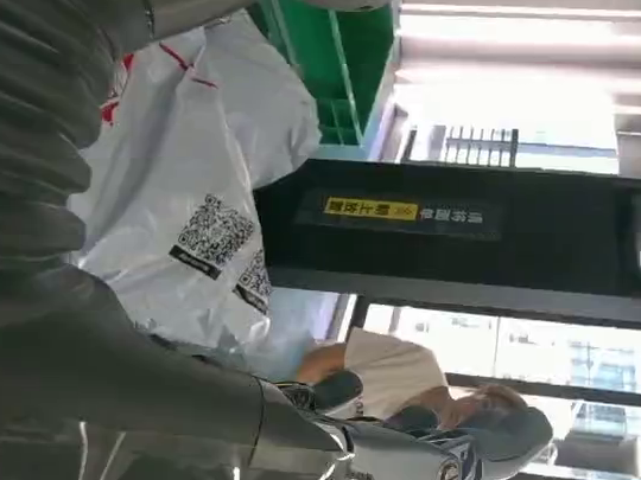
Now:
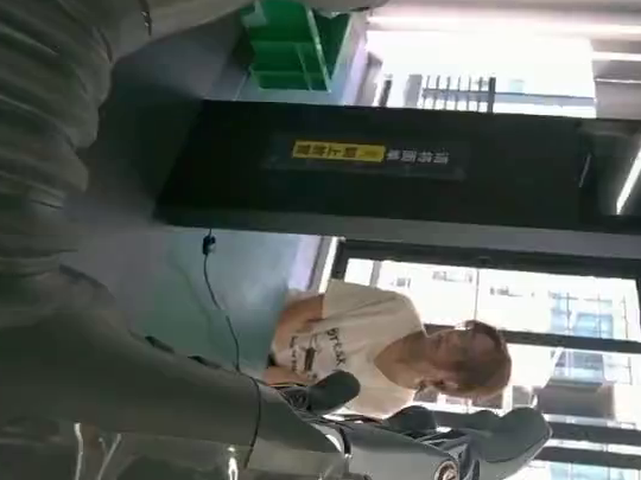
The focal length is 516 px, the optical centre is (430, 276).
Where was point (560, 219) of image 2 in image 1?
[598, 283]
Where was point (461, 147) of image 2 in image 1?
[495, 207]
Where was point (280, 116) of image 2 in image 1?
[315, 173]
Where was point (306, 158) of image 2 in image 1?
[339, 214]
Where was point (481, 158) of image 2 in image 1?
[515, 218]
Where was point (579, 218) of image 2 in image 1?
[617, 282]
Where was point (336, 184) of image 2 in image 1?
[368, 242]
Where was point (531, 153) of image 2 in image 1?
[566, 214]
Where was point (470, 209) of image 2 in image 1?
[504, 270]
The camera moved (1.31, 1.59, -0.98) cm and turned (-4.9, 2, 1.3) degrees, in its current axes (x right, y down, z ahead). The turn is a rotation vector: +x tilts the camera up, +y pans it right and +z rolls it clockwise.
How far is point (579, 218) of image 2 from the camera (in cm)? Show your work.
In image 1: (617, 282)
Lens distortion: small
Without the rotation = (617, 282) rotated by (4.9, -2, -1.3) degrees = (597, 234)
Parallax in x = 597 − 579 = 18 px
Pixels from centre = 597 − 430 = 167 px
Depth = (focal length × move right − pixels from centre × move ahead) ÷ parallax = (516 × 1.31 − 167 × (-0.98)) ÷ 18 = (675.96 − (-163.66)) ÷ 18 = 839.62 ÷ 18 = 46.6 cm
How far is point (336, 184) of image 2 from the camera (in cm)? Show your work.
In image 1: (368, 242)
Lens distortion: small
Without the rotation = (368, 242) rotated by (4.9, -2, -1.3) degrees = (348, 199)
Parallax in y = 199 − 184 = 15 px
Pixels from centre = 199 − 276 = -77 px
Depth = (focal length × move down − pixels from centre × move ahead) ÷ parallax = (516 × 1.59 − (-77) × (-0.98)) ÷ 15 = (820.44 − 75.46) ÷ 15 = 744.98 ÷ 15 = 49.7 cm
